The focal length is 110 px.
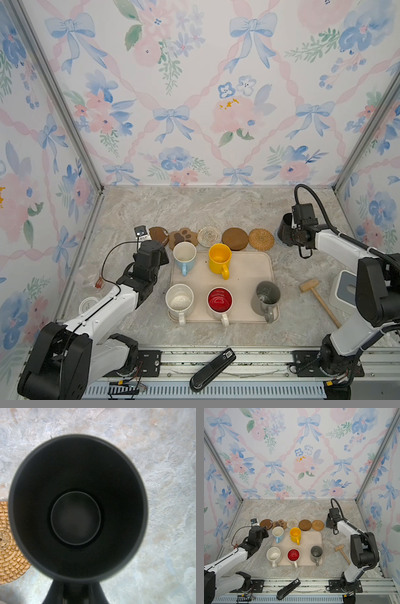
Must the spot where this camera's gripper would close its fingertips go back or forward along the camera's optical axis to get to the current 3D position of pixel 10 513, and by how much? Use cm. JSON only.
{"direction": "back", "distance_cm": 3.8}

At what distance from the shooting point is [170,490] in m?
0.199

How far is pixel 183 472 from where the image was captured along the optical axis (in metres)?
0.208

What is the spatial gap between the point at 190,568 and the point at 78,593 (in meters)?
0.195

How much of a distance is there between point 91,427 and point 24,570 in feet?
0.753

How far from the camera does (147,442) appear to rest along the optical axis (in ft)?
0.663

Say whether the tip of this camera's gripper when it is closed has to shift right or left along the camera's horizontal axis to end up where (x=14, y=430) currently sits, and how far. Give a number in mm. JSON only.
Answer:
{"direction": "left", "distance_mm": 114}

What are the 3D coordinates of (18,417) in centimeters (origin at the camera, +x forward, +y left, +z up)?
(16.0, 13.2, 13.9)

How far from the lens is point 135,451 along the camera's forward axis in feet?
0.642

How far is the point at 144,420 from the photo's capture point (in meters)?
0.207

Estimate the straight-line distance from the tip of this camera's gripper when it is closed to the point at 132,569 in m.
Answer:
0.110

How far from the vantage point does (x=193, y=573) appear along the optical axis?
19.0 centimetres

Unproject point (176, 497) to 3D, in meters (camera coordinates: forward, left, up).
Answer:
(0.200, -0.119, 0.012)

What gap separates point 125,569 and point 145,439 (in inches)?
7.66

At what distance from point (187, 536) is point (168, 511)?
43mm

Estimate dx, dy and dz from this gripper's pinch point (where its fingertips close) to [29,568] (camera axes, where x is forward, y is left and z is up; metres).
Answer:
(0.047, 0.076, -0.033)

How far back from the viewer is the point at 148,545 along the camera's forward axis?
0.181 meters

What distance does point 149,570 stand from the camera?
177mm

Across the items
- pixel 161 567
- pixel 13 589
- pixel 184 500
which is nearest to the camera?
pixel 13 589

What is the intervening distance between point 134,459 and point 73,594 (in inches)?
7.50

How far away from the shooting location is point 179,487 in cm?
20.3

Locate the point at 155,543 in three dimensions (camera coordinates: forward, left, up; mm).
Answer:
(183, -81, -53)

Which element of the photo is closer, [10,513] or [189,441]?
[10,513]

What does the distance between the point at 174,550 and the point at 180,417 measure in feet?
0.674

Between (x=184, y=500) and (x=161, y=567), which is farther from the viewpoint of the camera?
(x=184, y=500)

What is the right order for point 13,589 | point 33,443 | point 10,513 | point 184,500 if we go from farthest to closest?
point 184,500 → point 33,443 → point 13,589 → point 10,513
